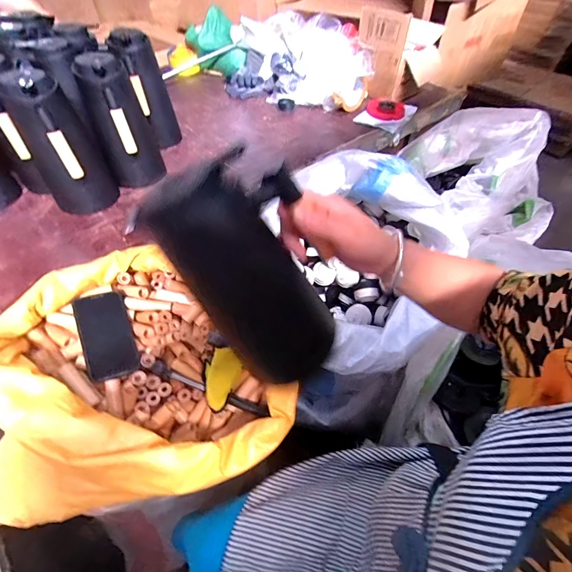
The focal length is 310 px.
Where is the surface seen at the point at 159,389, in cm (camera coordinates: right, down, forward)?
(-22.0, 18.4, 55.5)

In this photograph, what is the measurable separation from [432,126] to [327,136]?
1.162 ft

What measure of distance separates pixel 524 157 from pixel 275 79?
90.7 cm

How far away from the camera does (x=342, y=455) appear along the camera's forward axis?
1.559ft

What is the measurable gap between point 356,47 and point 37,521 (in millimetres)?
1444

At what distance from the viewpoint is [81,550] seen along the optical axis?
0.748 meters

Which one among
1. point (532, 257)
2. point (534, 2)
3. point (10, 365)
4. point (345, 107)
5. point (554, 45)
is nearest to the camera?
point (10, 365)

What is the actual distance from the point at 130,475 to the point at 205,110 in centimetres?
107.7

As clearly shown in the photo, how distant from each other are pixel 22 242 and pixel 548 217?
141.5 centimetres

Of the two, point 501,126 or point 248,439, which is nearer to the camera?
point 248,439

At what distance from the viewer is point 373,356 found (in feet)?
2.042

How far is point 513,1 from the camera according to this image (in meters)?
1.194

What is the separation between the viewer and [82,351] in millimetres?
537

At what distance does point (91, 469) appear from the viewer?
39.9cm

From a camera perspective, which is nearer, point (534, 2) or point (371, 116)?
point (371, 116)

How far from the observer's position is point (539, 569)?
0.193 m

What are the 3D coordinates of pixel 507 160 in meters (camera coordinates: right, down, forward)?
(0.780, -0.437, 1.089)

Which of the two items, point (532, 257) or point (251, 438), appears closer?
point (251, 438)

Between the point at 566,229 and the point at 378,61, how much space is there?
1.321 meters

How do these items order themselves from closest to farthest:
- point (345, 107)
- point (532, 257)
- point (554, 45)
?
point (532, 257) → point (345, 107) → point (554, 45)

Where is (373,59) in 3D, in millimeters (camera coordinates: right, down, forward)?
(290, -733, 1045)

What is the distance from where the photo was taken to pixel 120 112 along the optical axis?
0.661 metres

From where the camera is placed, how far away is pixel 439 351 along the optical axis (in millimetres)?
683
